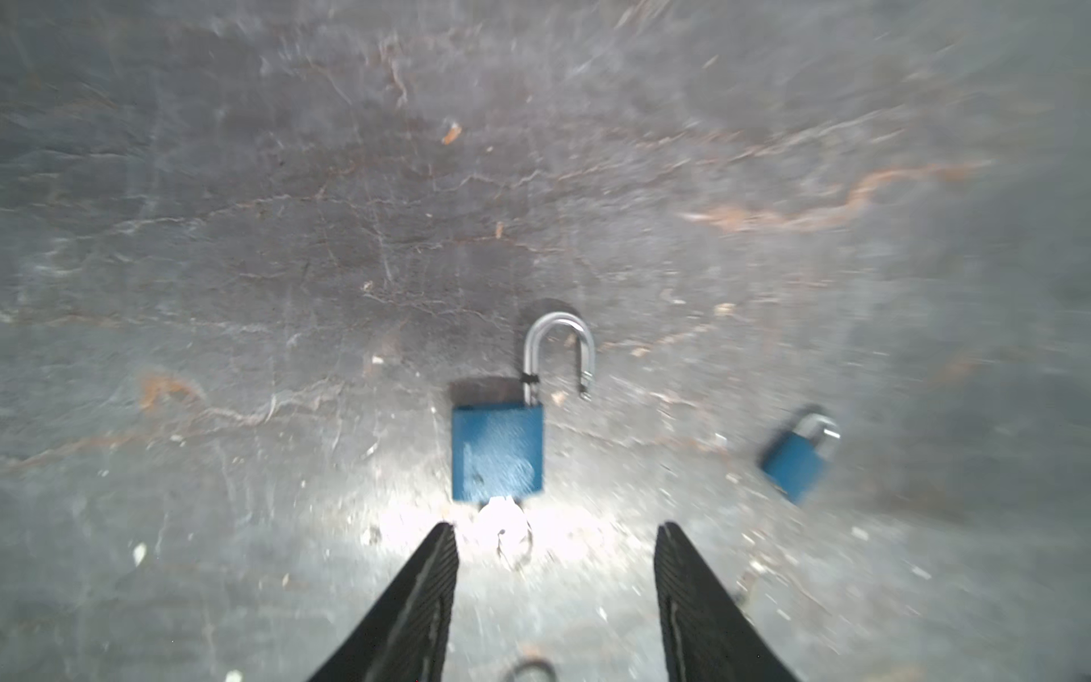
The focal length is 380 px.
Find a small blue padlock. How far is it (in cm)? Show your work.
Position in the image: (793, 465)
Endpoints: (784, 437), (822, 471)
Size in pixels = sqrt((822 - 784)^2 + (471 - 437)^2) = 51 px
Actual size: about 2.5 cm
Depth = focal length * actual size / size in pixels = 380 * 2.5 / 51 = 18.6 cm
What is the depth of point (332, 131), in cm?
14.6
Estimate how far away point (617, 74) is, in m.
0.166
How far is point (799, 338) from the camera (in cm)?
19.3
